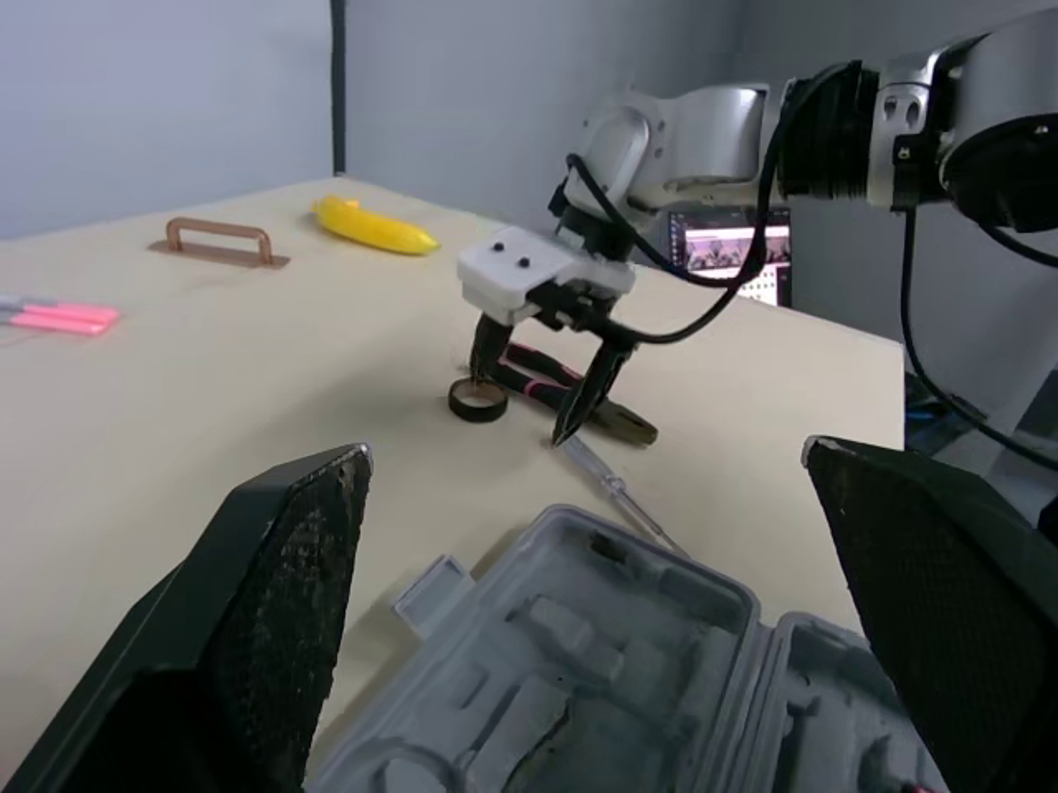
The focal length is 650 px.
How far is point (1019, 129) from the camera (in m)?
0.235
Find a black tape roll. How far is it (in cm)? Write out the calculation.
Location: (480, 403)
Opposite edges: (448, 400), (508, 400)
Size in the image = 508 − 448 = 60 px
Actual size ≈ 4.1 cm
Distance = focal length × actual size ÷ size in the image = 650 × 4.1 ÷ 60 = 44.4 cm
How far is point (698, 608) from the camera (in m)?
0.314
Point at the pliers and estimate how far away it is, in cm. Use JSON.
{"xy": [625, 422], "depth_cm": 44.9}
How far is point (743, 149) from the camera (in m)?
0.308
